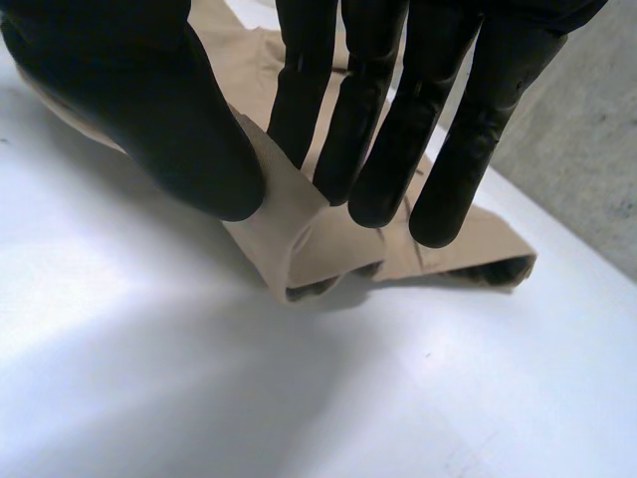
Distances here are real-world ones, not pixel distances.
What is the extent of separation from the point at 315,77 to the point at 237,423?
0.133m

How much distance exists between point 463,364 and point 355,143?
0.156 m

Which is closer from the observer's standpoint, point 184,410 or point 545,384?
point 184,410

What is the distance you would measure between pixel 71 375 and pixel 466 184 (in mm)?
144

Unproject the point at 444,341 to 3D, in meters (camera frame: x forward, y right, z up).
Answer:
(0.237, 0.078, -0.064)

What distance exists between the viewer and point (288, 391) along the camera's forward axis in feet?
0.539

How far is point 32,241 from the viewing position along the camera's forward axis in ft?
0.528

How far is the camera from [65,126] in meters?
0.222

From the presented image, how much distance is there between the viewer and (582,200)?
0.600m

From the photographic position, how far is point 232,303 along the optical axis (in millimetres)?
183

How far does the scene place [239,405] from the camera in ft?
0.494

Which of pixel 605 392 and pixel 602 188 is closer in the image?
pixel 605 392

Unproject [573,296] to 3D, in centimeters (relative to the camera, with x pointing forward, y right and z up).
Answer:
(40.1, 26.7, -6.2)

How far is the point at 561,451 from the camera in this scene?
0.215m

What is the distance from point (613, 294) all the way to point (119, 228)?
54.9 centimetres

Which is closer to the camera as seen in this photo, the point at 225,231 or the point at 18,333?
the point at 18,333

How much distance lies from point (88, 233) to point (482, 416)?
21.5 centimetres

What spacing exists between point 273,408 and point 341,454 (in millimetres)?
33

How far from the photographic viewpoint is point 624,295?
1.623 ft

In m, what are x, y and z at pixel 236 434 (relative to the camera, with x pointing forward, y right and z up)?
(0.142, -0.029, -0.073)

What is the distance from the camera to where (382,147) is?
5.04 inches

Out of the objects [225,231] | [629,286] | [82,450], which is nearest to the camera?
[82,450]

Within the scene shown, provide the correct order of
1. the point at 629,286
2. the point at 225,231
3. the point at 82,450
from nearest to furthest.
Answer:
the point at 82,450 < the point at 225,231 < the point at 629,286
